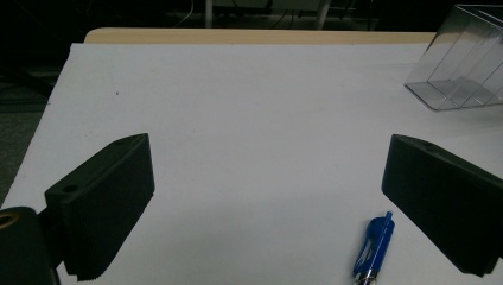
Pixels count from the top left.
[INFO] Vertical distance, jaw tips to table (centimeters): 9.2
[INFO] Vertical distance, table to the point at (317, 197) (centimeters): 0.0
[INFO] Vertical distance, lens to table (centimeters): 17.2
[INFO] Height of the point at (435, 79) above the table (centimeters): 2.5
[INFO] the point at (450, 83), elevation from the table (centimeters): 3.0
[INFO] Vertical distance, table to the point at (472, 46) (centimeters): 7.5
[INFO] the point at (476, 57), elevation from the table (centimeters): 6.6
